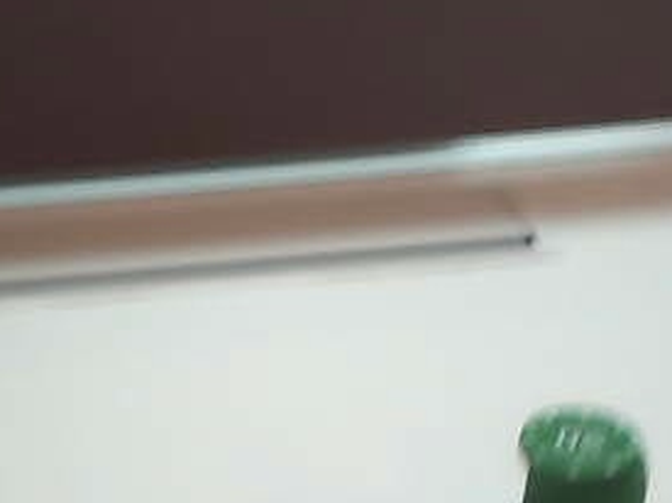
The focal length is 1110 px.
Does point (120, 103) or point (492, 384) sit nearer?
point (492, 384)

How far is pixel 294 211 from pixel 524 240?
5.70 inches

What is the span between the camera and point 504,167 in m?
0.75

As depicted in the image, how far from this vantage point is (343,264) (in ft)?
2.02

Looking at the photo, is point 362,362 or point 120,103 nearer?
point 362,362

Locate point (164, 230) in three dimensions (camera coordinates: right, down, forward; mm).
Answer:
(-104, -13, 672)

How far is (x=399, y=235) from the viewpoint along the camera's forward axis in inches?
25.69

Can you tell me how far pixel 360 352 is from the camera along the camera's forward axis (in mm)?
528

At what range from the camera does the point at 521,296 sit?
57.3 centimetres

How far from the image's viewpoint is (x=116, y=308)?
1.901ft

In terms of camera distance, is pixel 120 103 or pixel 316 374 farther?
pixel 120 103

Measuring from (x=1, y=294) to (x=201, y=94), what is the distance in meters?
0.19

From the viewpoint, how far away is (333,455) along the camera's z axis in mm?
449

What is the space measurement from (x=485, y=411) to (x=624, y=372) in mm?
72

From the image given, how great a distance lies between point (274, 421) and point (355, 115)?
296 millimetres

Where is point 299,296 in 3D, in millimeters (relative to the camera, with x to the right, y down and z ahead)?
(-19, 24, 583)

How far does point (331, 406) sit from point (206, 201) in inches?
10.45

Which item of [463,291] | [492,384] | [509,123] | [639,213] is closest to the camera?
[492,384]

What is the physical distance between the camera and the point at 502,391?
491mm

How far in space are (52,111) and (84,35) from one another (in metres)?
0.05

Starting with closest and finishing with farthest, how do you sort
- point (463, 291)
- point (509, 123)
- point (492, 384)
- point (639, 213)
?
1. point (492, 384)
2. point (463, 291)
3. point (639, 213)
4. point (509, 123)

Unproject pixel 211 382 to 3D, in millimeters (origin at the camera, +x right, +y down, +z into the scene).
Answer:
(-57, 60, 506)

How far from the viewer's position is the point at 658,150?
766mm
